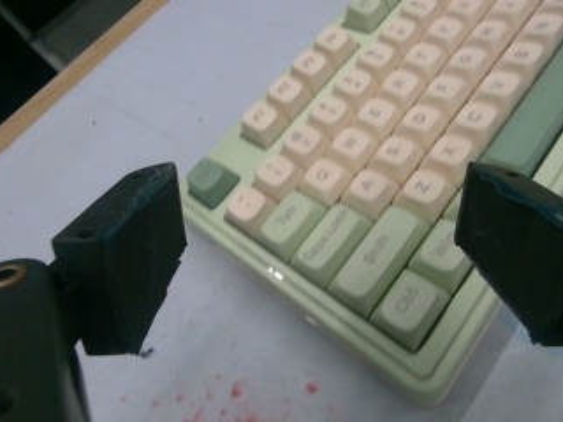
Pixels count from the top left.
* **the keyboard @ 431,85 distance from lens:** 165 mm
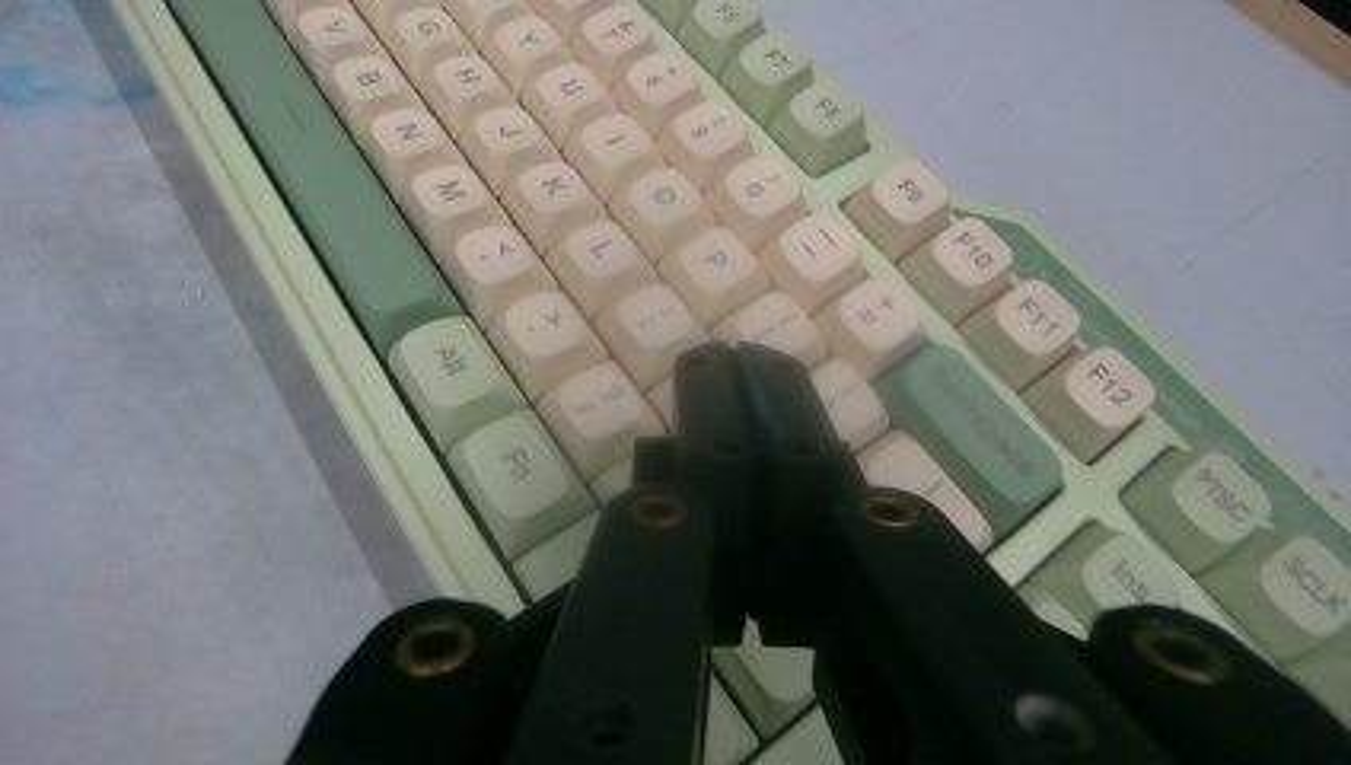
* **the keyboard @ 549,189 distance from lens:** 146 mm
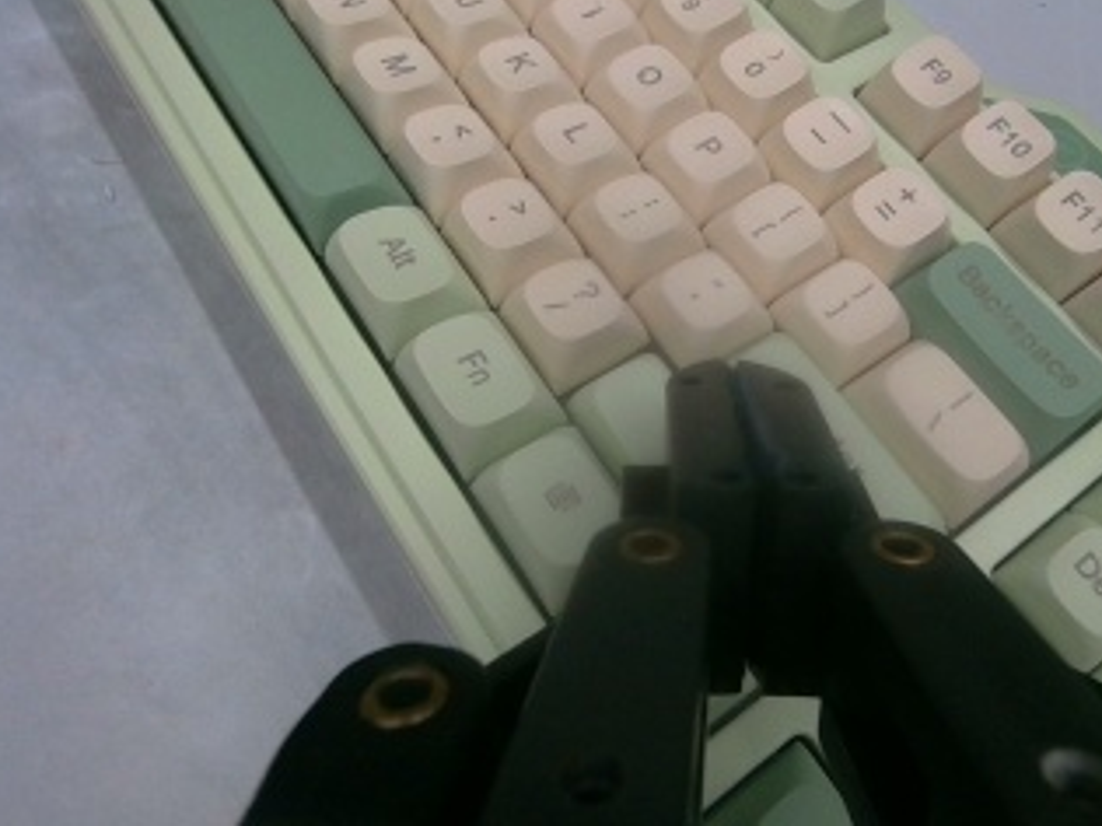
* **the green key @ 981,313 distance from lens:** 123 mm
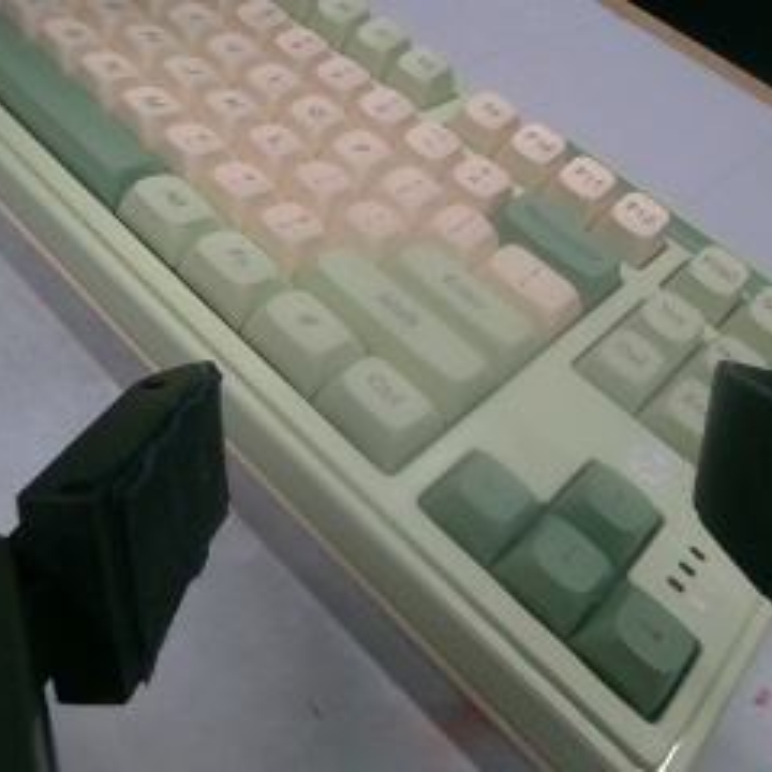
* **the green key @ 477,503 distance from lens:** 133 mm
